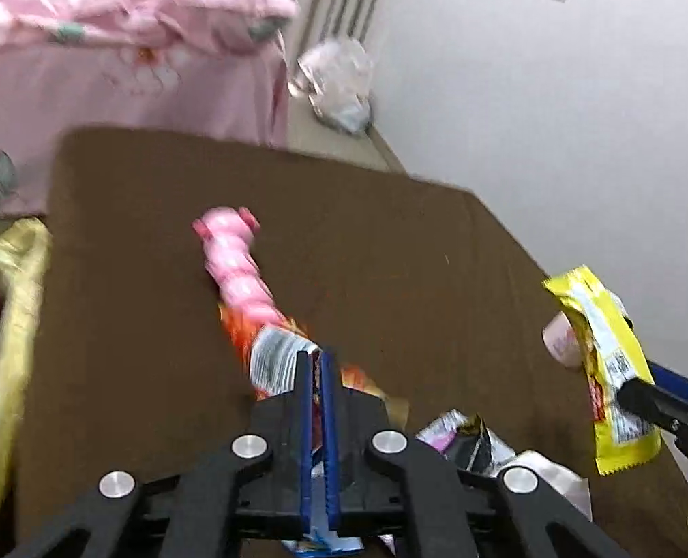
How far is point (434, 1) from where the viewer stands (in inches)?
55.12

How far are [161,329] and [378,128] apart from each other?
5.923ft

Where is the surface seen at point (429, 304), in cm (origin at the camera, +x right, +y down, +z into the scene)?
(7.2, 2.2, 35.0)

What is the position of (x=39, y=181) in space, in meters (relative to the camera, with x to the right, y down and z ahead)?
(-0.424, -0.135, 0.462)

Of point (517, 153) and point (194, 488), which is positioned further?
point (517, 153)

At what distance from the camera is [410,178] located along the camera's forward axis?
1.818ft

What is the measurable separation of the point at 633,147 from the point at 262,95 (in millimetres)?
761

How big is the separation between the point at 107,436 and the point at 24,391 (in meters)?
0.053

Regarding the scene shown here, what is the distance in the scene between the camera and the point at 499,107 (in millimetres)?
1124

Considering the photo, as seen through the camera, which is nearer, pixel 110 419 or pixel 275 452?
pixel 275 452

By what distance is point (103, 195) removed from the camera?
0.950 feet

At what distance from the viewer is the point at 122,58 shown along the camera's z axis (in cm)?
40.2

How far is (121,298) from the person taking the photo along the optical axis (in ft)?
0.746

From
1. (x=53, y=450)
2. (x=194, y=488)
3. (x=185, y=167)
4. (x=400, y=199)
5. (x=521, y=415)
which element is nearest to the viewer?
(x=194, y=488)

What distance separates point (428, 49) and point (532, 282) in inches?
53.59

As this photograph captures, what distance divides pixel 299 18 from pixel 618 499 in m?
2.327

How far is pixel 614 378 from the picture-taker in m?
0.184

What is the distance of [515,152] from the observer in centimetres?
107.2

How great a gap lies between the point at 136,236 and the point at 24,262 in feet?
0.278

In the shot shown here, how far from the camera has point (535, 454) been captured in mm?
232

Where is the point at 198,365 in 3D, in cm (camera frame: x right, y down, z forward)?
(-8.0, 4.8, 21.9)

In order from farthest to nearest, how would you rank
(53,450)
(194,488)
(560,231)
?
(560,231), (53,450), (194,488)
